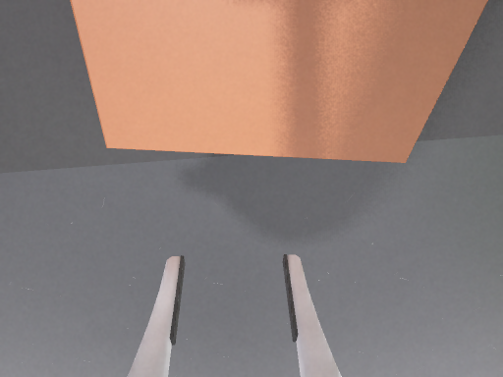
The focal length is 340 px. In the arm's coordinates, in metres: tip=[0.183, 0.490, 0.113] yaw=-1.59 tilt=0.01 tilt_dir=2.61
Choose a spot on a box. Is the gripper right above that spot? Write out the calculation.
Box: at (271, 73)
Going straight down, the gripper lands at: (234, 130)
Error right in the image ~ 0.013 m
Error up in the image ~ 0.050 m
Image right, in the arm's axes = (cos(yaw), sin(yaw)) = (cos(-1.59), sin(-1.59)) = (-0.019, -1.000)
Image up, in the arm's axes = (-sin(yaw), cos(yaw)) = (1.000, -0.019)
Move = error right * image right + error up * image up = 0.013 * (-0.019, -1.000) + 0.050 * (1.000, -0.019) = (0.050, -0.014) m
Goal = tip + move = (0.183, 0.490) + (0.050, -0.014) = (0.233, 0.476) m
Distance to move = sqrt(0.050**2 + (-0.014)**2) = 0.052 m
Lined up (within 0.02 m)? 0.052 >= 0.02, so no
